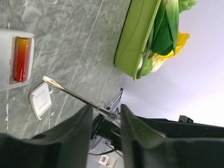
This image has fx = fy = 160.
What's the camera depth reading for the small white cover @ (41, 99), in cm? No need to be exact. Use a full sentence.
The distance from the camera to the small white cover @ (41, 99) comes out to 23 cm.
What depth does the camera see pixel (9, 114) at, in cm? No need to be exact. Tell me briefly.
The camera sees pixel (9, 114) at a depth of 18 cm.
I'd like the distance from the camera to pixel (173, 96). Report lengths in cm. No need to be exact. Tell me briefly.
Pixel (173, 96) lies at roughly 75 cm from the camera.
